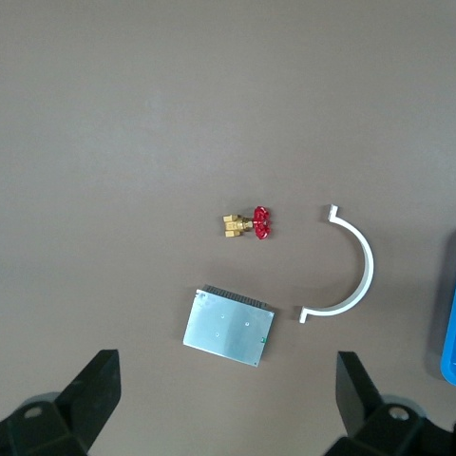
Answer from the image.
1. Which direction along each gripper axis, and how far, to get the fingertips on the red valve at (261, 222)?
Right by 2.6 cm / up by 4.1 cm / forward by 40.5 cm
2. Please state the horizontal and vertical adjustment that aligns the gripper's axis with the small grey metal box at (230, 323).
Left by 2.4 cm / down by 12.3 cm
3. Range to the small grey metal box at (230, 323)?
59.4 cm
